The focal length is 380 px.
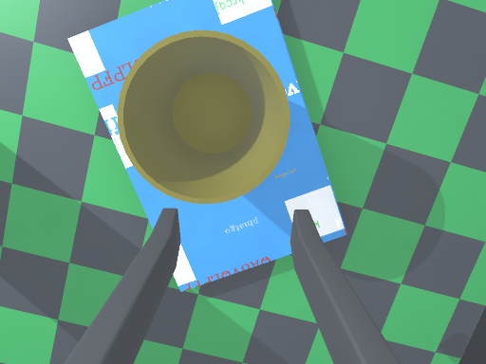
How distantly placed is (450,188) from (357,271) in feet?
0.32

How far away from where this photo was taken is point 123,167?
287 millimetres

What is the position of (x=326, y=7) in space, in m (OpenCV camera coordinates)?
(0.058, -0.122, 0.264)

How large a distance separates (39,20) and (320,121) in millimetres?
210

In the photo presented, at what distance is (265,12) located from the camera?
0.822 feet

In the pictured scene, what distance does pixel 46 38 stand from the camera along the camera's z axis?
26.5 centimetres

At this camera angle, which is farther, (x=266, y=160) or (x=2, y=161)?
(x=2, y=161)

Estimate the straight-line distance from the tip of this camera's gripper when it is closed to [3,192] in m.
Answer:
0.22

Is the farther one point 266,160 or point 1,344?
point 1,344

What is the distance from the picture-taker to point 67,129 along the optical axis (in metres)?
0.28

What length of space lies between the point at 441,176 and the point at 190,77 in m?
0.20

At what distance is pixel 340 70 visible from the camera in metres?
0.27

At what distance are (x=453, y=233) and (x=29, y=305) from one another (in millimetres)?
348

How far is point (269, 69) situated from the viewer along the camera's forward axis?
0.19 m

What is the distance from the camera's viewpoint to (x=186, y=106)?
0.26 m

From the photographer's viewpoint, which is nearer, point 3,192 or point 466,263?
point 3,192

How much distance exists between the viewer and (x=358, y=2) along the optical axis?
264 mm

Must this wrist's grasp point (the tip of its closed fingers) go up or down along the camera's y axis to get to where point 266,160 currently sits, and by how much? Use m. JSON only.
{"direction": "up", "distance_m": 0.030}

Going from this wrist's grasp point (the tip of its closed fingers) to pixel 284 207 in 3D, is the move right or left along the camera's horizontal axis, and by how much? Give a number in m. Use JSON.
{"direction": "right", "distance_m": 0.034}

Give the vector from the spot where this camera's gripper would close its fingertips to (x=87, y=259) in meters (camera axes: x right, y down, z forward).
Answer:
(-0.121, 0.044, 0.145)

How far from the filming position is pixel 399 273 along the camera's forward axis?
31.1 centimetres

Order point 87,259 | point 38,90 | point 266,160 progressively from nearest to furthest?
point 266,160, point 38,90, point 87,259

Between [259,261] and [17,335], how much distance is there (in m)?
0.21

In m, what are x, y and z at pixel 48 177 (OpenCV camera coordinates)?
(-0.147, -0.003, 0.287)

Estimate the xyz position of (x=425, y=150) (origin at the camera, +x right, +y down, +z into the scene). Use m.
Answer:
(0.138, -0.024, 0.288)

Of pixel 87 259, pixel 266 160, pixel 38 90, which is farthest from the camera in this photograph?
pixel 87 259

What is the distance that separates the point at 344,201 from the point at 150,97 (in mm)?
167
